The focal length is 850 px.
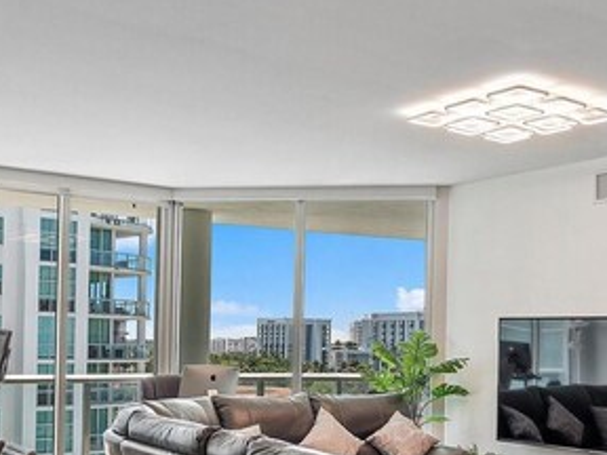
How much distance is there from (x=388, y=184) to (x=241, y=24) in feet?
12.8

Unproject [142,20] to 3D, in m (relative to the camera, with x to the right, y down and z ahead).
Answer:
(-0.67, -0.85, 3.64)

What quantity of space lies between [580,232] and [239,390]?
3.19m

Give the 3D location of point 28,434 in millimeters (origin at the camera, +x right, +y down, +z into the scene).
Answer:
(-2354, 1774, 7078)

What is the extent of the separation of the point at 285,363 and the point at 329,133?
274 centimetres

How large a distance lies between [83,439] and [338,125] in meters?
3.80

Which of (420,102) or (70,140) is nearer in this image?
(420,102)

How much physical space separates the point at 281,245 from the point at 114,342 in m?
1.73

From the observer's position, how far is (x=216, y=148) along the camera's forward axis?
608 cm

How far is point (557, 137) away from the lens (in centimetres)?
563

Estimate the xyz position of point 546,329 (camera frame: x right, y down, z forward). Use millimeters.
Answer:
(1812, 768, 6318)

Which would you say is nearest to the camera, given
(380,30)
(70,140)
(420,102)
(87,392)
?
(380,30)

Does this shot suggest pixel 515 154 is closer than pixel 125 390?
Yes

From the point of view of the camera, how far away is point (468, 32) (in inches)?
147

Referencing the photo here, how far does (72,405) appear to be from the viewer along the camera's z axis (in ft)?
23.8

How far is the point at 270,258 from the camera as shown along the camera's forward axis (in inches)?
305

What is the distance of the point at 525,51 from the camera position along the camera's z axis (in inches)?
156

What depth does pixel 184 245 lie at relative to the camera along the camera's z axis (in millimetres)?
7875

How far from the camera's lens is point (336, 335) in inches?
300

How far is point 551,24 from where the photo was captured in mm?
3620

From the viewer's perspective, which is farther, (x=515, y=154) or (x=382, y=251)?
(x=382, y=251)

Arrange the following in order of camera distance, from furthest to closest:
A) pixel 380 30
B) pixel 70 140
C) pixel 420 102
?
pixel 70 140 → pixel 420 102 → pixel 380 30

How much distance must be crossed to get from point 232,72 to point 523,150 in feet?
8.29
